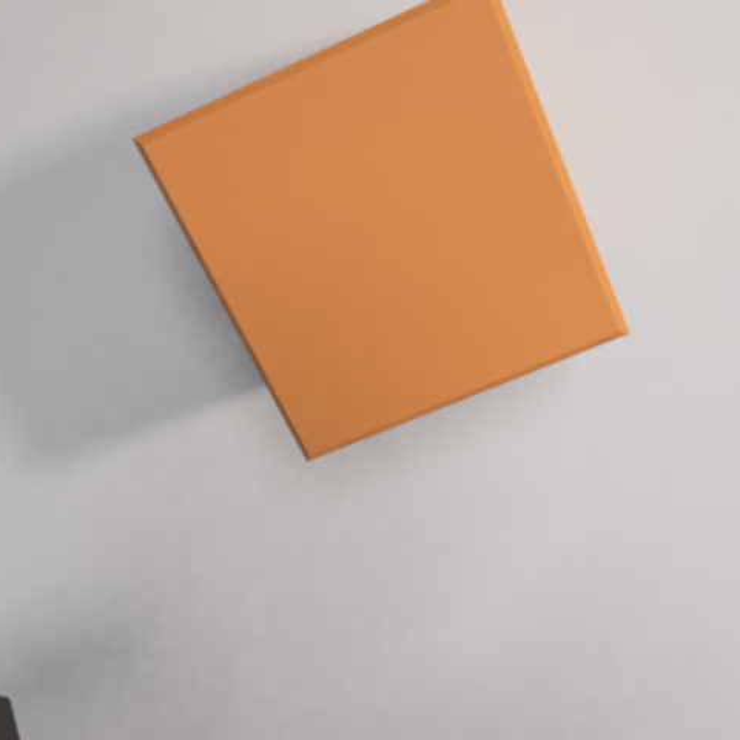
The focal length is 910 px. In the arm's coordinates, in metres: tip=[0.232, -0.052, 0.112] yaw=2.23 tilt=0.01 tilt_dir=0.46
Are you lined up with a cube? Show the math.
Cube: pixel (389, 224)
Where the gripper would land: (486, 385)
Error right in the image ≈ -0.012 m
Error up in the image ≈ 0.043 m
Image right, in the arm's axes = (cos(yaw), sin(yaw)) = (cos(2.23), sin(2.23)) = (-0.612, 0.790)
Image up, in the arm's axes = (-sin(yaw), cos(yaw)) = (-0.790, -0.612)
Move = error right × image right + error up × image up = -0.012 × (-0.612, 0.790) + 0.043 × (-0.790, -0.612) = (-0.027, -0.036) m
Goal = tip + move = (0.232, -0.052) + (-0.027, -0.036) = (0.205, -0.088) m
Length of the move = √((-0.027)² + (-0.036)²) = 0.045 m
Lined up (within 0.02 m)? 0.045 ≥ 0.02, so no
